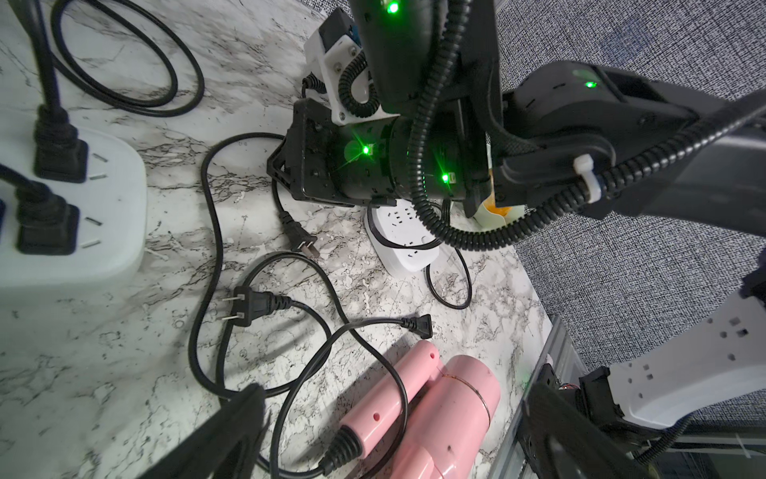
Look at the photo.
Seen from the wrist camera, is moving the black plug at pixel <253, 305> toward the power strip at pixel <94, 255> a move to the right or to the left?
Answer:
Left
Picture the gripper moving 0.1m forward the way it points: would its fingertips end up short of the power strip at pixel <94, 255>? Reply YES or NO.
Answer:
NO
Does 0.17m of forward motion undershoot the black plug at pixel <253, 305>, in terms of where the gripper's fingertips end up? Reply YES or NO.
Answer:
NO
